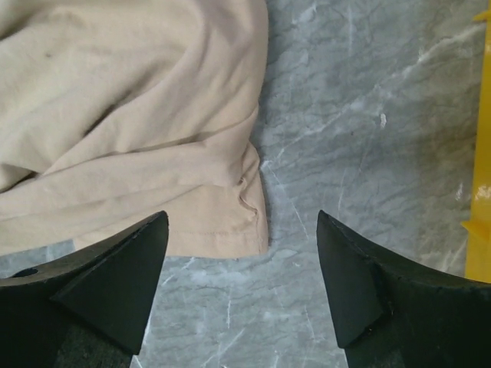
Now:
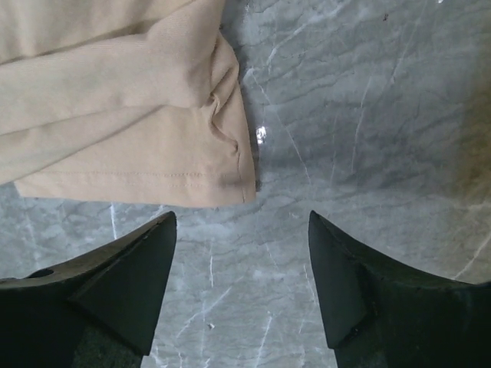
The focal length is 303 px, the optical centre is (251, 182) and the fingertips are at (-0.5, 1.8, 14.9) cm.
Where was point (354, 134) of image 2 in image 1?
[337, 204]
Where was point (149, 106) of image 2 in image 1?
[196, 185]
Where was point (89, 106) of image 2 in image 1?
[154, 184]
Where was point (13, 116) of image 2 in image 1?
[99, 190]
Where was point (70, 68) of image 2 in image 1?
[150, 161]
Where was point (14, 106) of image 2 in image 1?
[101, 184]
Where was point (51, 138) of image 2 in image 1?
[120, 205]
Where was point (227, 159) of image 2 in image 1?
[248, 222]
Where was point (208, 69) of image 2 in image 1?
[240, 162]
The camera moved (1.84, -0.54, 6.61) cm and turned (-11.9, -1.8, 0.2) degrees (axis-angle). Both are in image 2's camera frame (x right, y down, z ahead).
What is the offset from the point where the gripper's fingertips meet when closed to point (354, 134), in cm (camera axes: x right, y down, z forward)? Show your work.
Match in image 1: (337, 204)
Lens distortion: small
With the camera's turn undone = (337, 204) rotated by (11.9, 1.8, -0.2) degrees = (348, 140)
Shift in x = 348 − 354 = -6 px, too small to triangulate
Depth by eye ≈ 15.2 cm
Right of the camera = (x − centre x) × depth / focal length = (354 − 251) × 15.2 / 303 = 5.2 cm
Down from the camera = (y − centre y) × depth / focal length = (134 − 182) × 15.2 / 303 = -2.4 cm
Offset = (right, down, depth) − fingertips = (5.2, -2.4, 15.2) − (-0.5, 1.8, 14.9) = (5.7, -4.2, 0.3) cm
Is that point where the fingertips would close? no
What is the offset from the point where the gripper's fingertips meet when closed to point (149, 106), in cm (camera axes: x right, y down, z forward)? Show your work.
Match in image 1: (196, 185)
Lens distortion: small
With the camera's turn undone = (196, 185) rotated by (11.9, 1.8, -0.2) degrees = (205, 122)
Shift in x = 205 − 149 = 56 px
Pixels from centre = 205 − 251 = -46 px
Depth = (focal length × move right − pixels from centre × move ahead) / shift = (303 × 1.84 − (-46) × 6.61) / 56 = (557.52 − (-304.06)) / 56 = 861.58 / 56 = 15.4 cm
Right of the camera = (x − centre x) × depth / focal length = (149 − 251) × 15.4 / 303 = -5.2 cm
Down from the camera = (y − centre y) × depth / focal length = (106 − 182) × 15.4 / 303 = -3.9 cm
Offset = (right, down, depth) − fingertips = (-5.2, -3.9, 15.4) − (-0.5, 1.8, 14.9) = (-4.7, -5.7, 0.5) cm
Is that point where the fingertips would close? no
